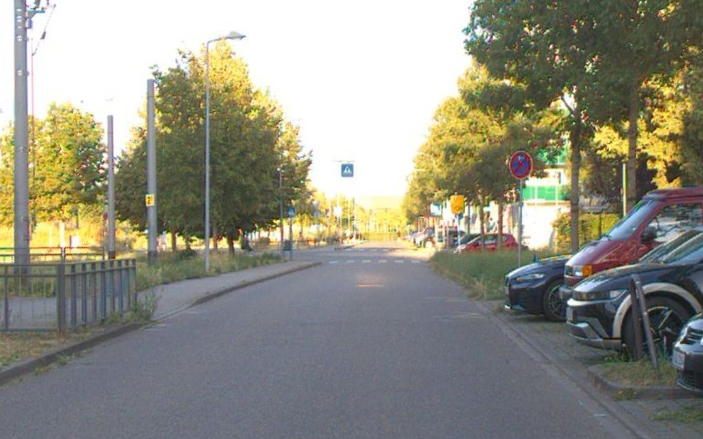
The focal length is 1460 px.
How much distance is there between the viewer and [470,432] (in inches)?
437

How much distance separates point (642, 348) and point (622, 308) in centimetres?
93

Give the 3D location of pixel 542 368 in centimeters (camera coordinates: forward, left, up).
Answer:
(1609, -211, -157)

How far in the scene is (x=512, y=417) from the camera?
11934mm

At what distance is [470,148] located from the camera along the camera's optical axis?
58.6 metres

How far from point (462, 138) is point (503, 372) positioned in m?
43.6

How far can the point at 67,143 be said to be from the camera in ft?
262

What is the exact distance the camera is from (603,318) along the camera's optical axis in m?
15.9

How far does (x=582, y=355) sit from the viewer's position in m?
17.3

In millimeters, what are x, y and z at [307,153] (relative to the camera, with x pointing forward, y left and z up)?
(79157, 2369, 3417)

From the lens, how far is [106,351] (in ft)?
62.0

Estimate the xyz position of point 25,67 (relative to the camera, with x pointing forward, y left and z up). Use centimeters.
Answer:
(3185, 702, 313)

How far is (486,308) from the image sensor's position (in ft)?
92.0

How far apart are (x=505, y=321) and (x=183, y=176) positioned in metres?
38.9

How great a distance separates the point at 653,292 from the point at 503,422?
16.1 feet

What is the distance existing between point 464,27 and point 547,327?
49.9ft

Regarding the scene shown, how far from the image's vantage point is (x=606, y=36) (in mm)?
26792
